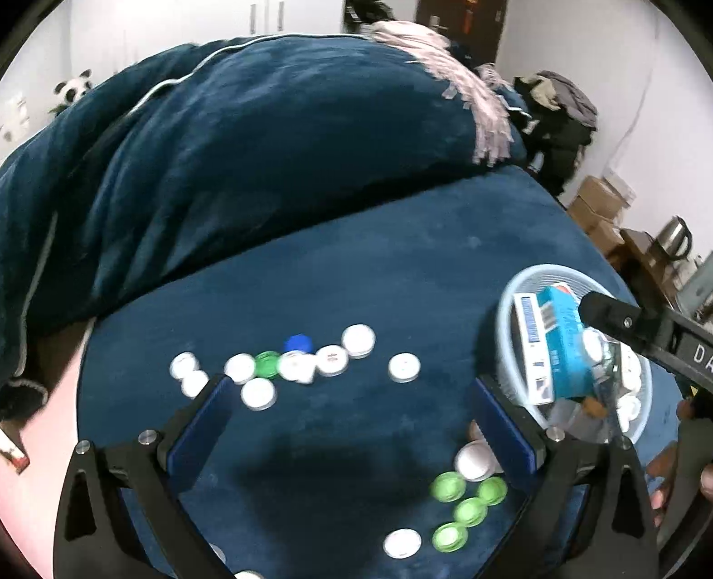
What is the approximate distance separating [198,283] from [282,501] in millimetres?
305

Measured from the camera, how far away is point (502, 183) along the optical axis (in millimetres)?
587

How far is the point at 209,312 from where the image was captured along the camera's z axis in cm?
32.5

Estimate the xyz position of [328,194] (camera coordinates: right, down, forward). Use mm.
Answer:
(-42, -142, 399)

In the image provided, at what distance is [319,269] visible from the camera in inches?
14.99

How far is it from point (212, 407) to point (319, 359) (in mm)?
201

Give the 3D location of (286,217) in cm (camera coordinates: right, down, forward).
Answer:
(-10.2, -10.6, 39.0)

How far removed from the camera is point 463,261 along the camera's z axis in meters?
0.409

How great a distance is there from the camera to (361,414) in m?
0.257

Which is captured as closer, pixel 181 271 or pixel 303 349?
pixel 303 349

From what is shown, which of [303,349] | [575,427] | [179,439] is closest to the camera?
[179,439]

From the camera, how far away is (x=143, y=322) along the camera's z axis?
308mm

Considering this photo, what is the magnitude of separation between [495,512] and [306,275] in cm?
36.7

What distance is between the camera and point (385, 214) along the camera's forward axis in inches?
18.39

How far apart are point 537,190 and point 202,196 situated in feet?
2.500

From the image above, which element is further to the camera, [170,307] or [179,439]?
[170,307]

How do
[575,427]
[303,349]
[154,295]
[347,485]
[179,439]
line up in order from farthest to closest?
[154,295] → [303,349] → [347,485] → [575,427] → [179,439]

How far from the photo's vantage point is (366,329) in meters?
0.301

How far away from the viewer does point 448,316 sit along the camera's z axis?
341 mm

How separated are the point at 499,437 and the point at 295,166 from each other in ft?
1.204

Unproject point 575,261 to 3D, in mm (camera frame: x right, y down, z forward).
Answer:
(449, -61, 439)

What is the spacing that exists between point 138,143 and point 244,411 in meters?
0.343

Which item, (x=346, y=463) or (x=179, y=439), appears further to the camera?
(x=346, y=463)
